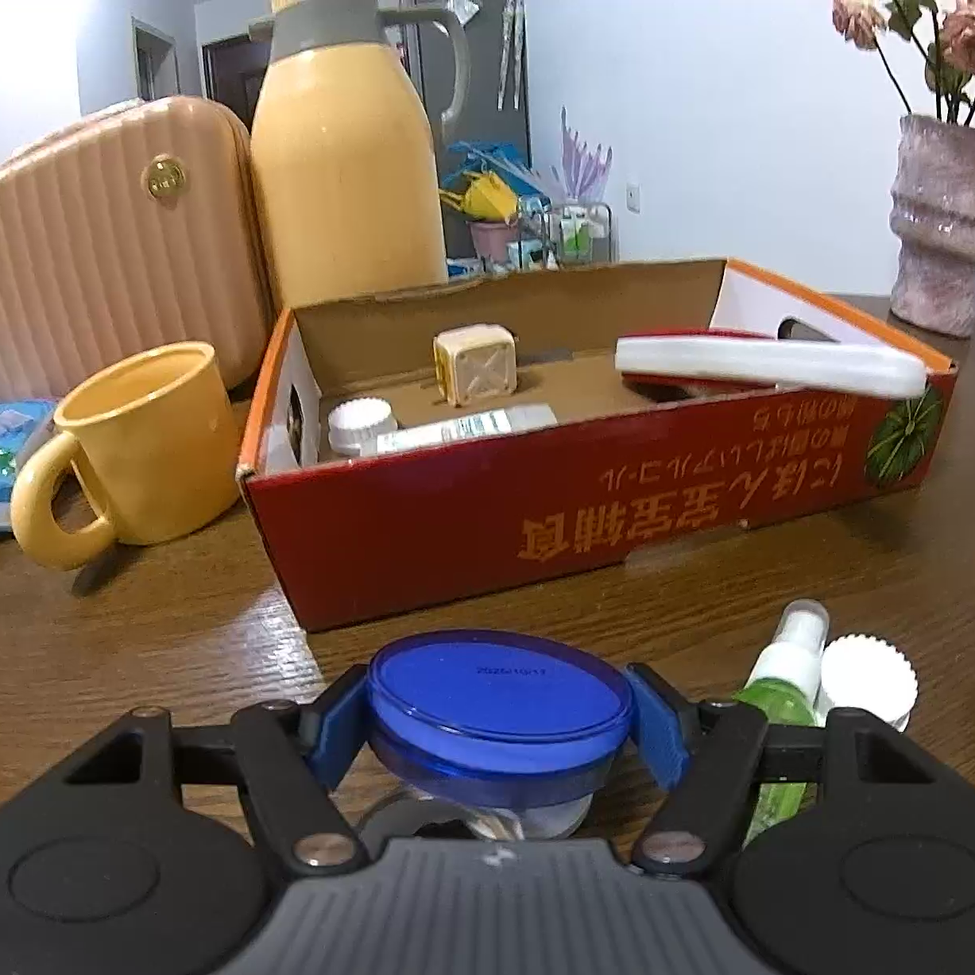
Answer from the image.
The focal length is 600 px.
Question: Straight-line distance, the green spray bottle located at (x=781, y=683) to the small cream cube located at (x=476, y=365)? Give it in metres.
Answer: About 0.261 metres.

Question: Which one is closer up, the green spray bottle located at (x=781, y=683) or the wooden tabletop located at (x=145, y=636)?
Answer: The green spray bottle is closer to the camera.

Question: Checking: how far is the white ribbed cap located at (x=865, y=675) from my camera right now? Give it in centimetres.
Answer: About 16.0 centimetres.

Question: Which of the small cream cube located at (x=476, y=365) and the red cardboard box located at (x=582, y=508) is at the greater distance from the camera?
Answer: That's the small cream cube.

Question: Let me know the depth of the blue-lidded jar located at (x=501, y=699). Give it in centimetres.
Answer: 12.9 centimetres or so.

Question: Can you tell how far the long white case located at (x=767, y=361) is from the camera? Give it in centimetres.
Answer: Its depth is about 22.0 centimetres.

